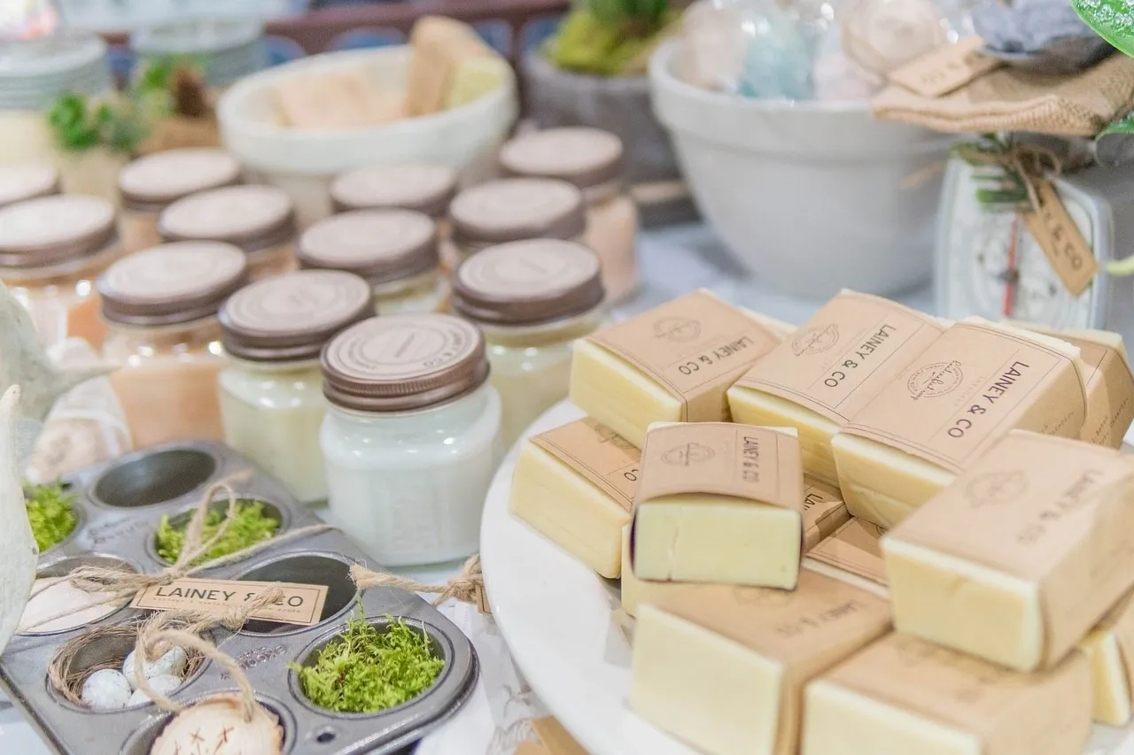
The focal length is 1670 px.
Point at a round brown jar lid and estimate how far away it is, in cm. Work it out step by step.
Pixel: (404, 363)
Edge pixels: (323, 373), (485, 352)
Span in the image = √((485 - 323)² + (373 - 352)²) = 163 px
Real span ≈ 7.3 cm
Depth = focal length × real span / span in the image = 1670 × 7.3 / 163 = 74.8 cm
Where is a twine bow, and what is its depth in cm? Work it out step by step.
Pixel: (179, 569)
Edge pixels: (20, 630), (324, 524)
Span in the image = √((324 - 20)² + (630 - 524)²) = 322 px
Real span ≈ 13.9 cm
Depth = focal length × real span / span in the image = 1670 × 13.9 / 322 = 72.1 cm
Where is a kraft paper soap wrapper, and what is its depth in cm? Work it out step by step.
Pixel: (954, 415)
Edge pixels: (841, 483), (1069, 344)
Span in the image = √((1069 - 841)² + (483 - 344)²) = 267 px
Real span ≈ 10.2 cm
Depth = focal length × real span / span in the image = 1670 × 10.2 / 267 = 63.8 cm
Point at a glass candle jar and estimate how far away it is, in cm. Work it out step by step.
Pixel: (411, 436)
Edge pixels: (406, 316), (413, 564)
Span in the image = √((413 - 406)² + (564 - 316)²) = 248 px
Real span ≈ 11.3 cm
Depth = focal length × real span / span in the image = 1670 × 11.3 / 248 = 76.1 cm
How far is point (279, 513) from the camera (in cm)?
77.7
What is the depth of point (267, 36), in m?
1.203
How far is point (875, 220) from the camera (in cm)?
89.6
